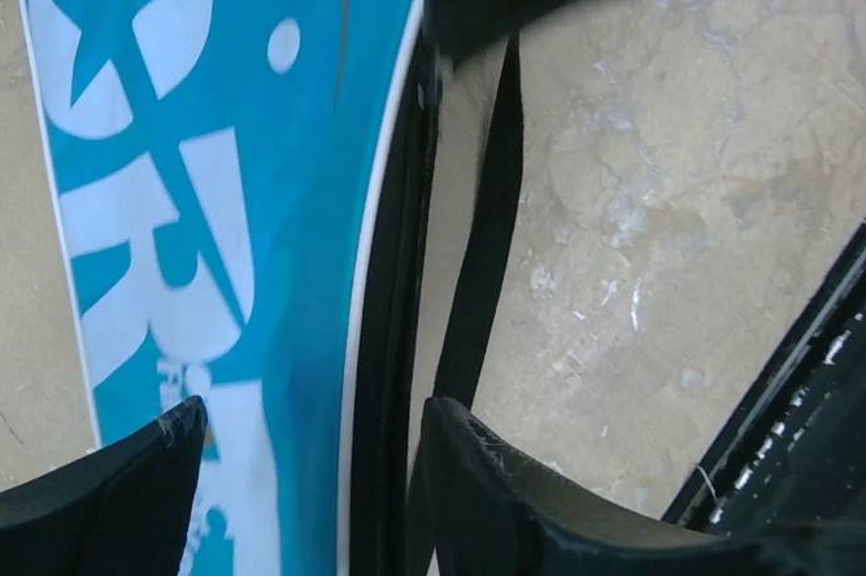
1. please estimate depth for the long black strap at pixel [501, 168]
Close to 24.8 centimeters.
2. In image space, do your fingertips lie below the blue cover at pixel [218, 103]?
Yes.
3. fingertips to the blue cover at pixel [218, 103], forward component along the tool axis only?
9.9 centimeters.
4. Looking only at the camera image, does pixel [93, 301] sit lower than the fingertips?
No.
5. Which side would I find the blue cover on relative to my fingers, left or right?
Left, no doubt.
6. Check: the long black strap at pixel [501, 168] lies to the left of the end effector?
no
